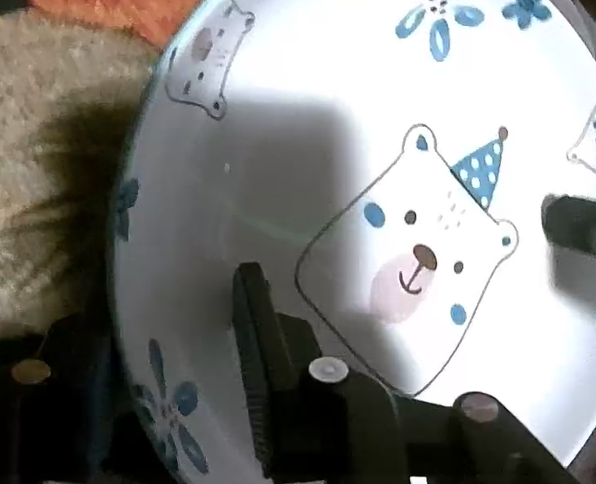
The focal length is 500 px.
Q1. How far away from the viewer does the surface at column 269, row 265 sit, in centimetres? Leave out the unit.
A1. 14.1

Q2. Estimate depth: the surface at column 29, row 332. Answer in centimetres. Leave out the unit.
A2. 12.2

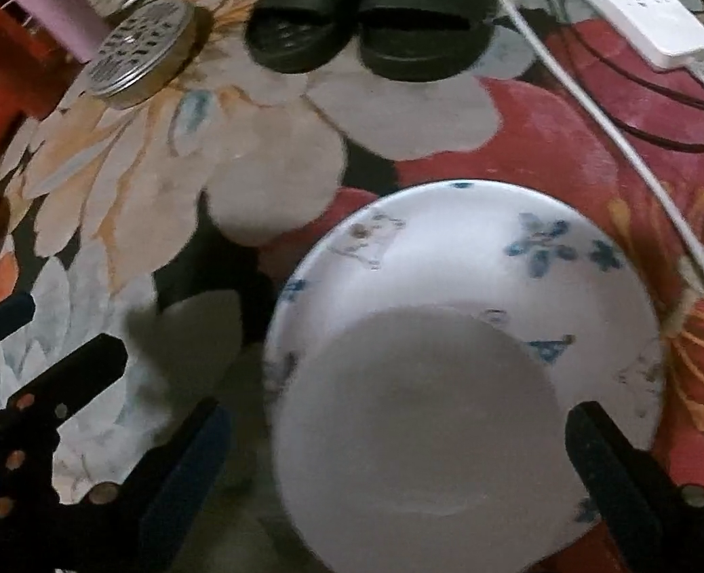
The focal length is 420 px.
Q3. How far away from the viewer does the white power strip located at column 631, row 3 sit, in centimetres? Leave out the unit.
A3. 23.2

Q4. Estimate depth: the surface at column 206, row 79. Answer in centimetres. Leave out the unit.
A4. 33.5

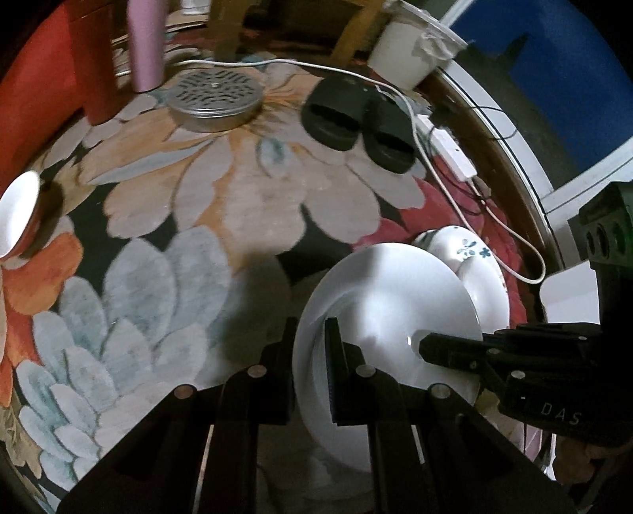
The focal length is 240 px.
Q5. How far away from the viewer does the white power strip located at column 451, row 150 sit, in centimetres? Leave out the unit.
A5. 43.4

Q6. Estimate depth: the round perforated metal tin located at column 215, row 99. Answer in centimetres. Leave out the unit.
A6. 24.4

